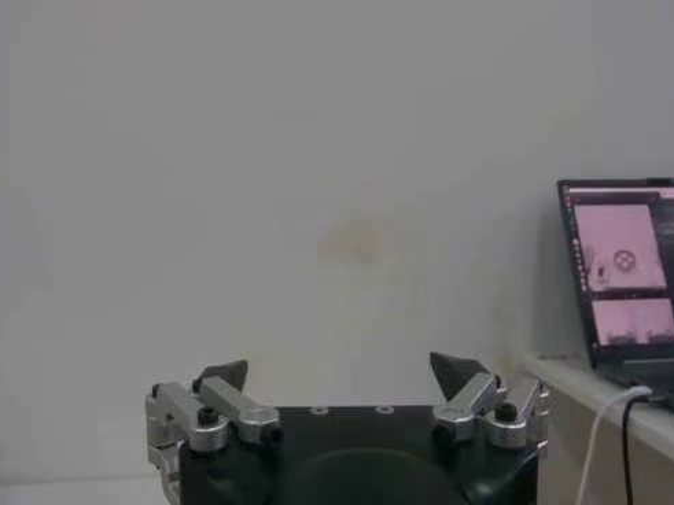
Input: Checking: how far is the point at (256, 287) from my camera right now?
Output: roughly 62 centimetres
Input: How far into the scene is the point at (240, 332), counting from the camera?
Output: roughly 62 centimetres
Input: What's the depth of the point at (313, 83) in this frame?
Output: roughly 62 centimetres
Input: More than 100 centimetres between the camera and the point at (331, 137)? Answer yes or no.
Output: no
Input: Estimate the camera's range to the point at (133, 48).
Output: roughly 59 centimetres
Input: What's the 3D distance the point at (313, 83) to the point at (240, 332)?
Output: roughly 36 centimetres
